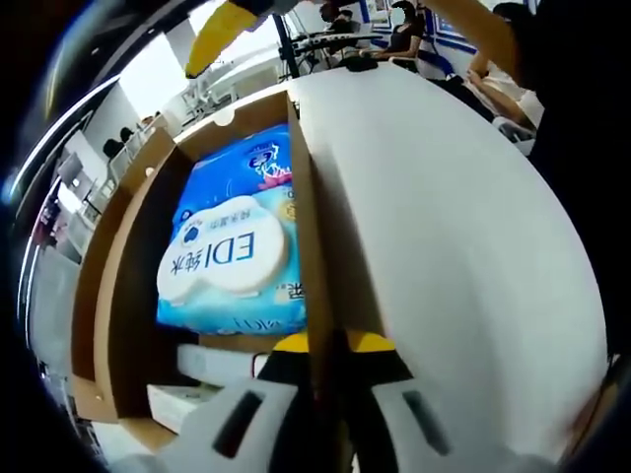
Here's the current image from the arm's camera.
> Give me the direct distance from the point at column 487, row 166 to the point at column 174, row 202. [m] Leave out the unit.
0.360
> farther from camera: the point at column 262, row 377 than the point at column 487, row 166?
nope
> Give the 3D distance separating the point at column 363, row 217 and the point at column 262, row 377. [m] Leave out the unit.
0.152
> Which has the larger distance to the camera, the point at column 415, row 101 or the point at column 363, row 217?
point at column 415, row 101
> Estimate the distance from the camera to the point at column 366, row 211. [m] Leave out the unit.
0.186
